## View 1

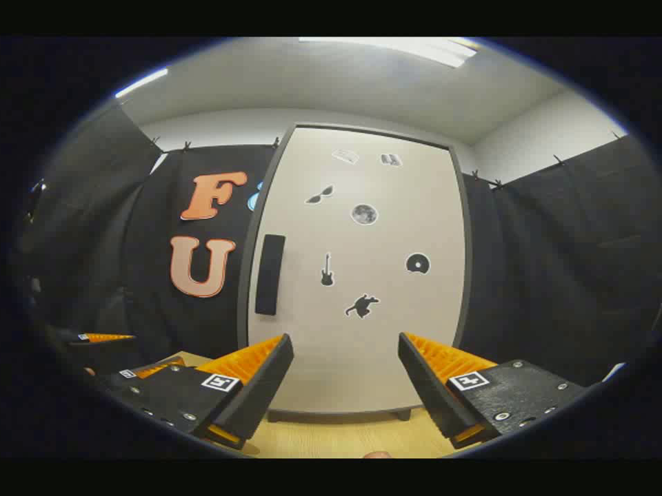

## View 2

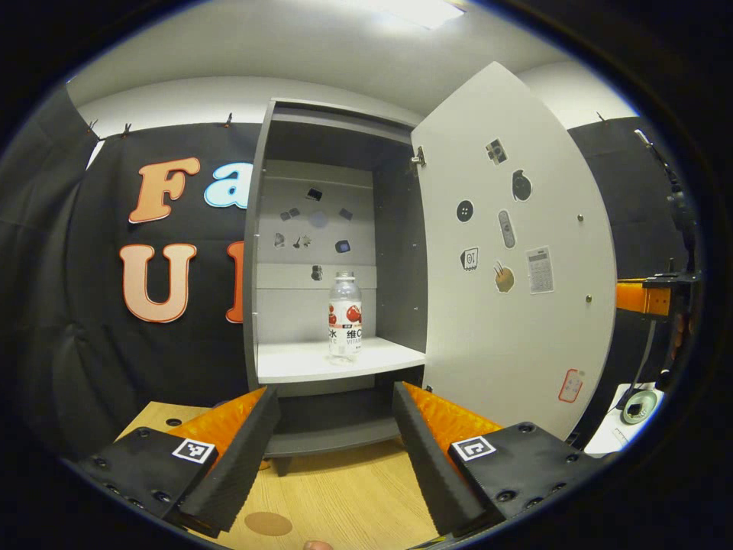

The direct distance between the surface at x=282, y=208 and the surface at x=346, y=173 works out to 21.1 centimeters.
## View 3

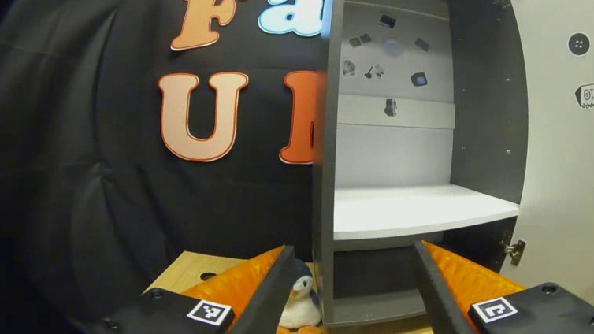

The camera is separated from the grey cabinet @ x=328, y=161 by 28.8 centimeters.
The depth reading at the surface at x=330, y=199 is 28.8 centimeters.
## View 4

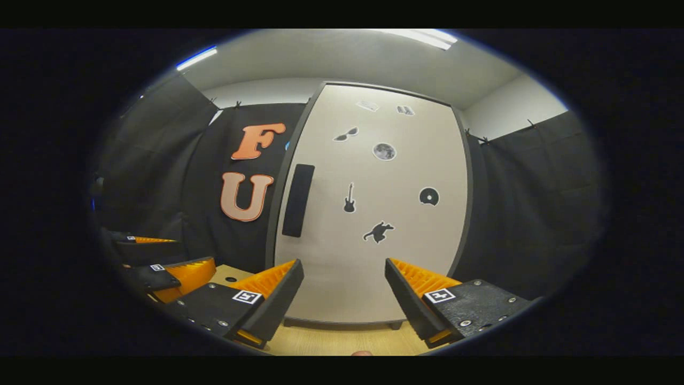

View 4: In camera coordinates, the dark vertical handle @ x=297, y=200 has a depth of 28.7 centimeters.
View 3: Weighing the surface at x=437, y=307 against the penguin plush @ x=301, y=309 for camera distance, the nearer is the surface at x=437, y=307.
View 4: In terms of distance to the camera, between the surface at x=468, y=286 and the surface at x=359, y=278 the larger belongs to the surface at x=359, y=278.
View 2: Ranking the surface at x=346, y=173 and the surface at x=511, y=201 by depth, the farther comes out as the surface at x=346, y=173.
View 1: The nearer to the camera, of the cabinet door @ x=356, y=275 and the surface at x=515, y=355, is the cabinet door @ x=356, y=275.
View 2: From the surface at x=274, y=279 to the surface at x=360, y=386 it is 37.0 centimeters.
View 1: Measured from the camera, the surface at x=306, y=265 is 33.8 centimeters away.
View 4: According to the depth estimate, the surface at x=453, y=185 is 30.2 centimeters from the camera.
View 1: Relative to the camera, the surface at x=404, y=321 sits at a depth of 32.2 centimeters.
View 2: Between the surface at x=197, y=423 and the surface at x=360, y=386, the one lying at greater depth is the surface at x=360, y=386.
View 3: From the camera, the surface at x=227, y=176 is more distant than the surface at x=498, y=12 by 41.8 centimeters.
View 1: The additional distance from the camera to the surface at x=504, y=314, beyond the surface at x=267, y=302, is 55.5 centimeters.
